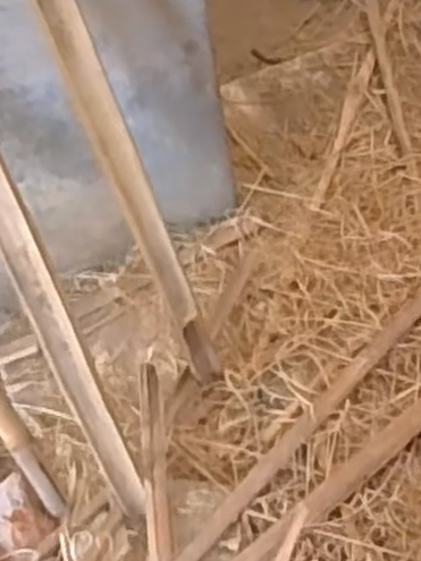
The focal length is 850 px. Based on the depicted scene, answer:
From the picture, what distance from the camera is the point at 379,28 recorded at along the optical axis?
1289 mm

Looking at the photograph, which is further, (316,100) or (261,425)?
(316,100)

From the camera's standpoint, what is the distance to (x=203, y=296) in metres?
1.103

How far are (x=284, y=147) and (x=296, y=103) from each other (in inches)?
3.26

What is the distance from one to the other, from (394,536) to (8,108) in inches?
23.50

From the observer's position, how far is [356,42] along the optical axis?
4.239 ft

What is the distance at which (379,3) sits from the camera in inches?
51.80

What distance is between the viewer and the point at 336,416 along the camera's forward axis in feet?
3.117

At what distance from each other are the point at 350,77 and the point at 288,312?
1.362ft

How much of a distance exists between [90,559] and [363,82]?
764 mm

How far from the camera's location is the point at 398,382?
973 millimetres

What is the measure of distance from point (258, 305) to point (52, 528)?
1.180ft

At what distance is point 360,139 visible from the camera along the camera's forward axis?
47.16 inches

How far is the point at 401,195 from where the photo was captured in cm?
112.9

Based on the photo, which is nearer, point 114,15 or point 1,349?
point 114,15

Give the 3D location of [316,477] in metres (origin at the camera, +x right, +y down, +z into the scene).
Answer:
(0.117, 0.219, 0.924)

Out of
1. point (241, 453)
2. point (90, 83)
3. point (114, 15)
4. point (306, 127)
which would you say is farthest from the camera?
point (306, 127)

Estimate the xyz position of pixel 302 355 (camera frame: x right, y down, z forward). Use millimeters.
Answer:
(111, 90, 1006)

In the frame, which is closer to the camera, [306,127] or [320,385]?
[320,385]

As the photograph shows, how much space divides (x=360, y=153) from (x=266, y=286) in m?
0.252

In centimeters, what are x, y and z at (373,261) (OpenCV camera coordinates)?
(20.9, -2.5, 106.6)

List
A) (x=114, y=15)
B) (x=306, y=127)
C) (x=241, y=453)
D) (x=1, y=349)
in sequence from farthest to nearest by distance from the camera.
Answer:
1. (x=306, y=127)
2. (x=1, y=349)
3. (x=241, y=453)
4. (x=114, y=15)

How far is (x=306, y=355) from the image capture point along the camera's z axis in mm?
1006
